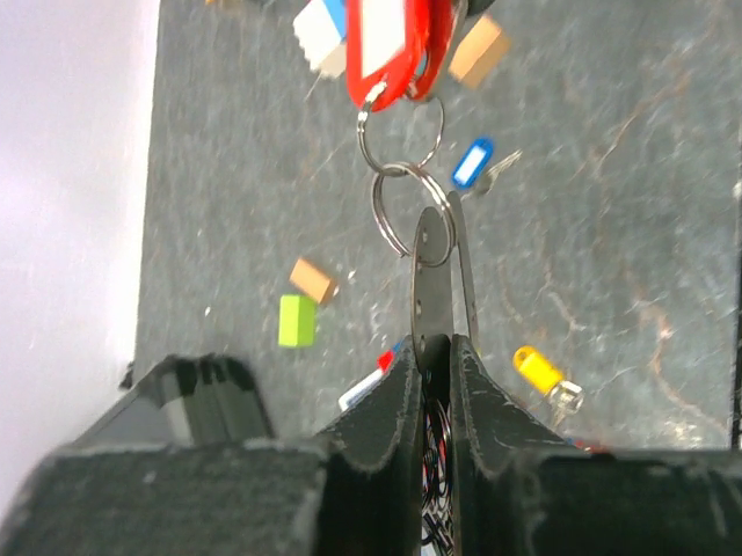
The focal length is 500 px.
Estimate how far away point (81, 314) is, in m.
0.65
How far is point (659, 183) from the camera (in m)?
0.36
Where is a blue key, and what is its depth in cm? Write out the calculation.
Pixel: (473, 162)
Opposite edges: (457, 187), (489, 138)
Size in pixels = sqrt((489 - 457)^2 + (187 - 138)^2) = 59 px
Actual size ≈ 4.9 cm
Distance from the camera = focal length * actual size / size in pixels = 500 * 4.9 / 59 = 41.5 cm
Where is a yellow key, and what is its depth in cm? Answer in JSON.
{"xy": [540, 371], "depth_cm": 39.1}
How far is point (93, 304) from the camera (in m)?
0.66
